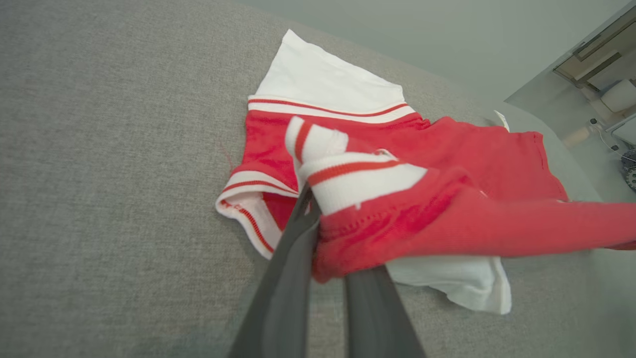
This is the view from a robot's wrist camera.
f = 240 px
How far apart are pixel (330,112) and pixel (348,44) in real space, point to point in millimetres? 161 millimeters
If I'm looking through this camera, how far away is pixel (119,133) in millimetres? 127 millimeters
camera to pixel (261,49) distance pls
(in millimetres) 214 millimeters
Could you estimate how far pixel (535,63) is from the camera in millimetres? 638 millimeters
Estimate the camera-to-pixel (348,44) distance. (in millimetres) 301 millimeters
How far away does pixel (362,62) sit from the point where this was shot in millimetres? 284 millimeters
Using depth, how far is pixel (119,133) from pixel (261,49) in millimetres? 136 millimeters
